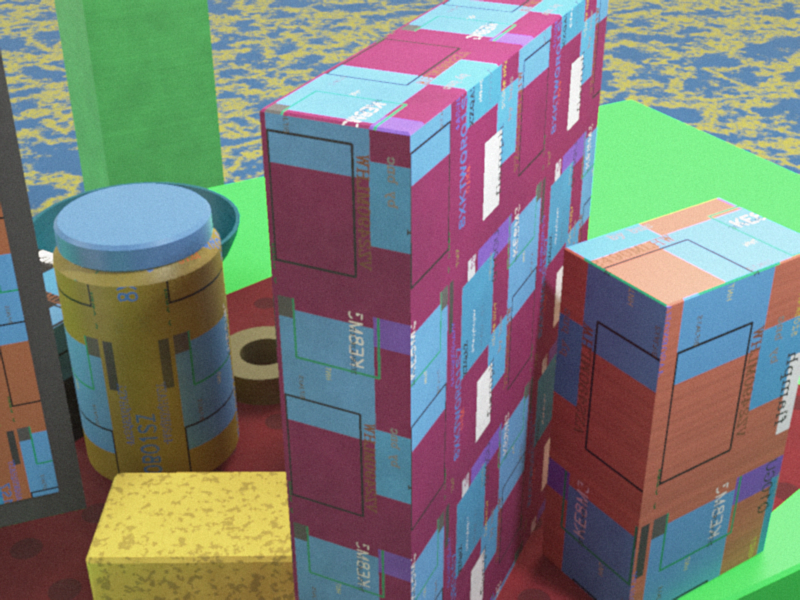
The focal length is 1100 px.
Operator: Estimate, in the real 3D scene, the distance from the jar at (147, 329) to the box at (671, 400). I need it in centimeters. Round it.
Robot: 26
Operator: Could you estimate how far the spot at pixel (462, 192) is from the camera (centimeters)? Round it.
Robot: 37
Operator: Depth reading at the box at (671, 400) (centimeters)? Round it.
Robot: 46
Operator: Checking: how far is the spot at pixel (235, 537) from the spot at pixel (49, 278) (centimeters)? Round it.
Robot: 23
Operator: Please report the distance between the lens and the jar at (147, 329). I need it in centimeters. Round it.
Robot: 55
